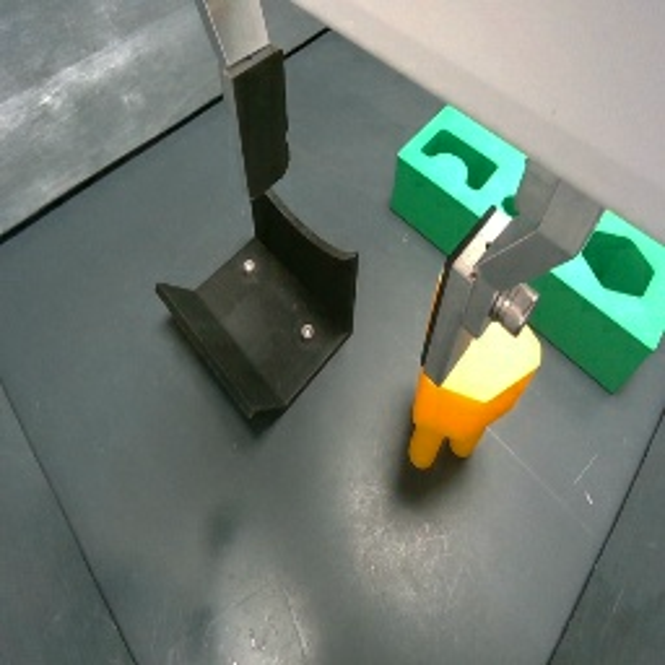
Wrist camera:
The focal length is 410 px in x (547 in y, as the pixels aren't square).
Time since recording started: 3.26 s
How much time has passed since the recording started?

3.26 s

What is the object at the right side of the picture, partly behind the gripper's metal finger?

It is a block with shaped holes cut into its top.

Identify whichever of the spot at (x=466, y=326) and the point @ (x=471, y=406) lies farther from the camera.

the point @ (x=471, y=406)

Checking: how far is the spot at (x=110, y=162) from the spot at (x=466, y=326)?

43.2 centimeters

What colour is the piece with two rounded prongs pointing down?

Orange and yellow

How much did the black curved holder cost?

The photo doesn't show its price, so I can't tell.

